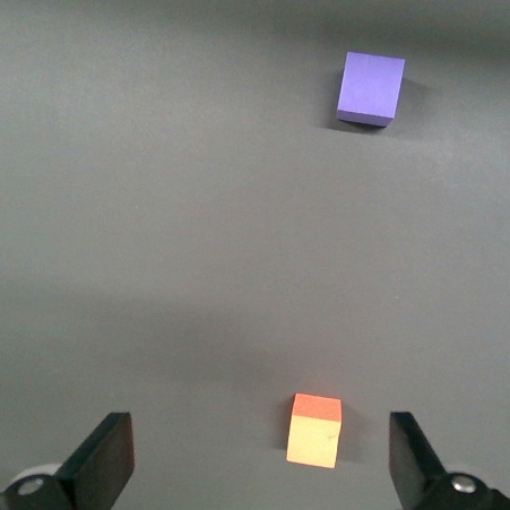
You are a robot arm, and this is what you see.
**Check whether the width of the violet cube at x=371, y=87 is under 100 millimeters.**
yes

**Please report the distance between the lens and the violet cube at x=371, y=87.**
about 456 millimeters

